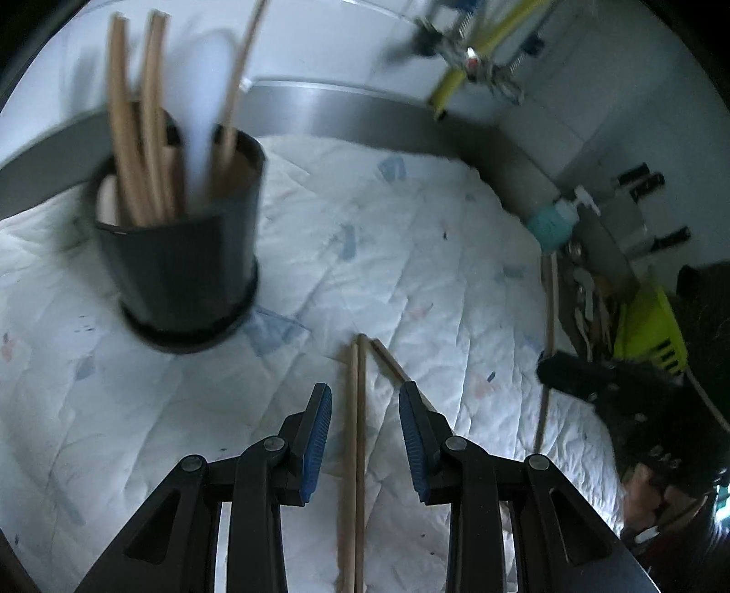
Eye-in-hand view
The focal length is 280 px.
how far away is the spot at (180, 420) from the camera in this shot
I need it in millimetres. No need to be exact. Around 141 mm.
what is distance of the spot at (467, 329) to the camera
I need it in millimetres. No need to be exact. 266 mm, roughly.
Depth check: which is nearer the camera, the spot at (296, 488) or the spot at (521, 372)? It's the spot at (296, 488).
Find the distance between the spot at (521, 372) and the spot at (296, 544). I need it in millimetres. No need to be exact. About 262 mm.
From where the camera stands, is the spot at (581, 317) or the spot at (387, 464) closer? It looks like the spot at (387, 464) is nearer.
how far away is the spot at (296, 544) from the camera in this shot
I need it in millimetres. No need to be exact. 127 mm.
